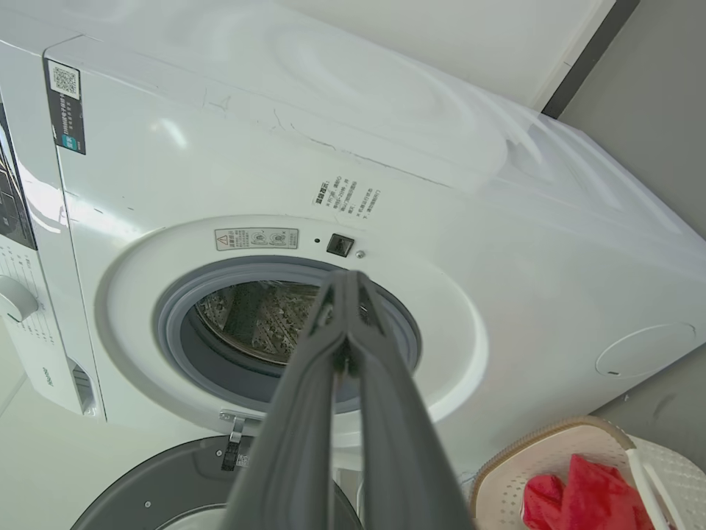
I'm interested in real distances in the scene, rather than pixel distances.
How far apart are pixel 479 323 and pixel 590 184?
0.25 metres

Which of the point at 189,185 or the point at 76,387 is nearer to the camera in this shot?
the point at 189,185

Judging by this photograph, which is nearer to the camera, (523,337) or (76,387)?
(523,337)

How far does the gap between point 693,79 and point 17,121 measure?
0.87 meters

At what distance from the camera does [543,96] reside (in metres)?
0.82

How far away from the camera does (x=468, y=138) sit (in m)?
0.42

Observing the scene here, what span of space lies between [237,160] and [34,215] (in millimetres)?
214

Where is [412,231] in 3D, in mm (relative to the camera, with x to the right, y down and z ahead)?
(52, -30, 321)

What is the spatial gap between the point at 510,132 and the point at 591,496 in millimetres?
500

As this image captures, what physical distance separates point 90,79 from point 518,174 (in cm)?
38.8

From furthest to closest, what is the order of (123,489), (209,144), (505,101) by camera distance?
(505,101) → (123,489) → (209,144)

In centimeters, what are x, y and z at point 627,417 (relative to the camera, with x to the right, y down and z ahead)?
(39.9, 22.2, 52.6)

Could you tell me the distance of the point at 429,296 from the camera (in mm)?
406

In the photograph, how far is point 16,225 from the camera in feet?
1.08

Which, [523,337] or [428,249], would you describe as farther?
[523,337]

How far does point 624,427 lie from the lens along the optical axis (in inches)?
20.75

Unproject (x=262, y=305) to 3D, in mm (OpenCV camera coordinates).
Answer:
(-210, 93, 829)

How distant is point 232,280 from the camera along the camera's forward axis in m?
0.39

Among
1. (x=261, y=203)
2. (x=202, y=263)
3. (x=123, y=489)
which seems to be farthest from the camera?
(x=123, y=489)

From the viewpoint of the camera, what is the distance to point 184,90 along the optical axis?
0.25 m

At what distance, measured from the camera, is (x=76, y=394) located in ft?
1.78

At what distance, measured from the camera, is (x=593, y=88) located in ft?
2.53

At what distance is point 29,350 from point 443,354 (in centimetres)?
57.2
